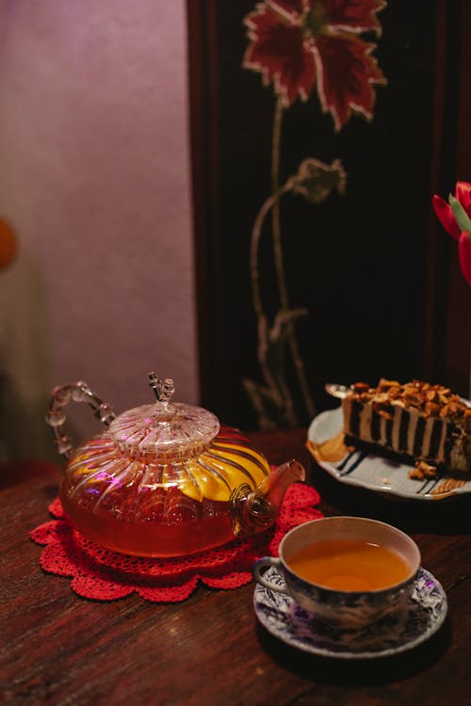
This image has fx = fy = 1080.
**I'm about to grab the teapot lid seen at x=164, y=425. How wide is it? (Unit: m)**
approximately 0.094 m

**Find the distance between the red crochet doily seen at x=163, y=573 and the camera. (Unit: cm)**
approximately 87.5 cm

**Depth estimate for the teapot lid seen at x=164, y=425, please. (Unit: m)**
approximately 0.922 m

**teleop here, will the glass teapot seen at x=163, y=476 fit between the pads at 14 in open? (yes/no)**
yes

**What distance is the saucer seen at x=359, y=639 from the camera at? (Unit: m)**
approximately 0.775 m

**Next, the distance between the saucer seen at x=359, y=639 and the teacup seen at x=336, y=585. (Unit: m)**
approximately 0.042 m

